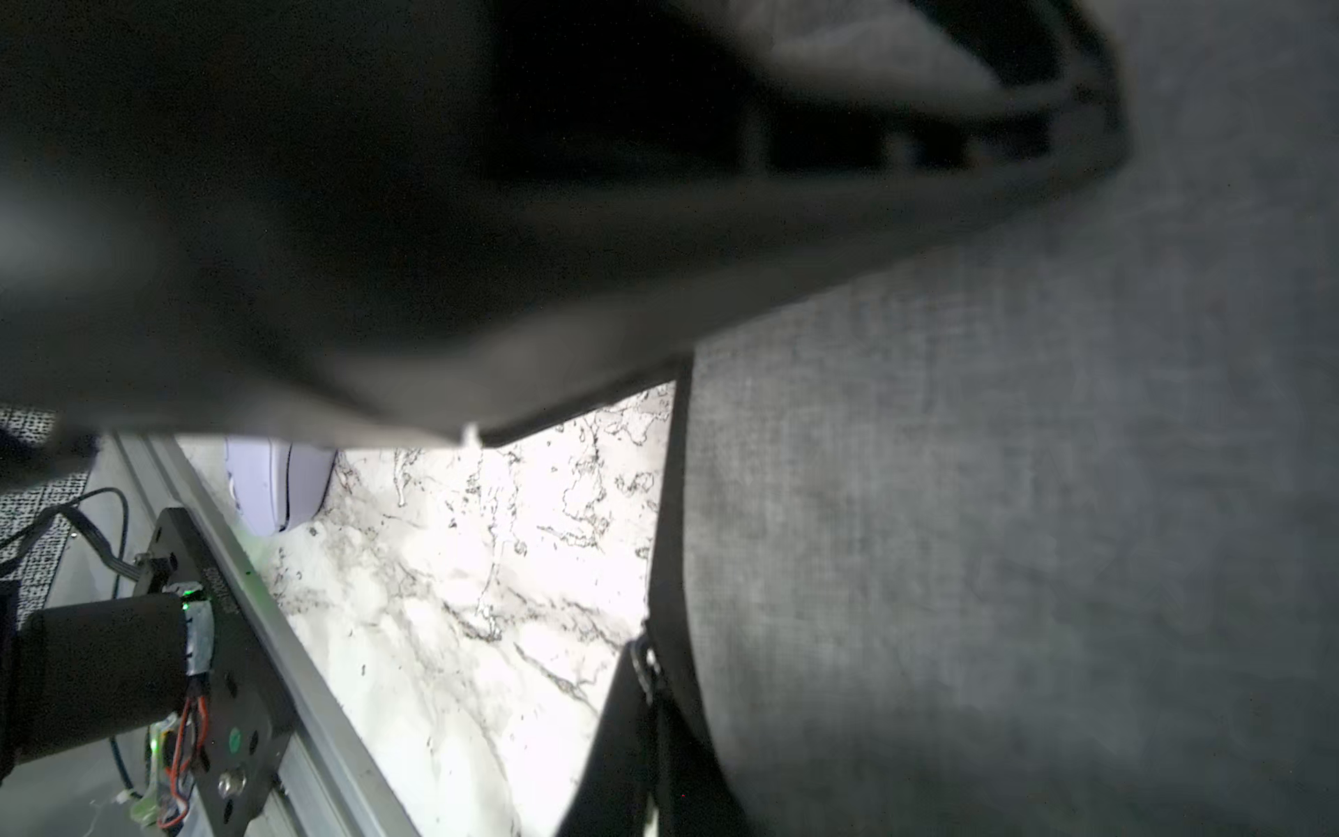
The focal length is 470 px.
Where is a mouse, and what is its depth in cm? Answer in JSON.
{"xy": [276, 472], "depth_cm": 21.9}
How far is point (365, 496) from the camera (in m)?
0.228
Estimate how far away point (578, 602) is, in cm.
15.9
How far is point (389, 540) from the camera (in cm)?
21.4
